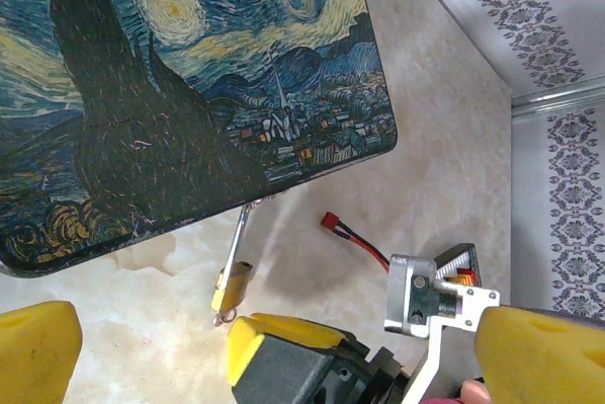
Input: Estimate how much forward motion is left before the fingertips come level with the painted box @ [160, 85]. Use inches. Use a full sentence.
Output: Moving straight along its axis, the tool tip reaches the level of the painted box @ [160, 85] after 3.7 inches.
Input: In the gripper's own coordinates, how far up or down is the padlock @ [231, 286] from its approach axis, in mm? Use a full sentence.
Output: The TCP, moving up or down in the gripper's frame to center on the padlock @ [231, 286], needs to go 102 millimetres down.
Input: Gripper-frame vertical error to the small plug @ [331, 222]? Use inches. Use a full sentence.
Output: For the arm to point straight at the small plug @ [331, 222], its up/down shift in the gripper frame is 4.5 inches down.
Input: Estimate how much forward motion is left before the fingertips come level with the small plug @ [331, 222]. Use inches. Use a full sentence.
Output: Moving straight along its axis, the tool tip reaches the level of the small plug @ [331, 222] after 8.7 inches.
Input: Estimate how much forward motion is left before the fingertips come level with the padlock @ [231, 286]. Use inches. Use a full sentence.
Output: Moving straight along its axis, the tool tip reaches the level of the padlock @ [231, 286] after 5.0 inches.
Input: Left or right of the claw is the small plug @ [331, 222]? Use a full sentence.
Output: With the gripper as reference, the small plug @ [331, 222] sits to the right.
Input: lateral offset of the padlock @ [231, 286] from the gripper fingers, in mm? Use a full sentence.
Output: Laterally, the padlock @ [231, 286] lies away from the gripper tips by 33 millimetres to the left.
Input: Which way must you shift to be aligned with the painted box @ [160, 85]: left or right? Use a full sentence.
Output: The painted box @ [160, 85] is positioned to the gripper's left.
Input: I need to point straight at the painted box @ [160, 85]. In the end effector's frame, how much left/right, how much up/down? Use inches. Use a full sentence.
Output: In the gripper frame, pointing the fingers straight at the painted box @ [160, 85] calls for a shift of 2.0 inches to the left and 1.3 inches up.
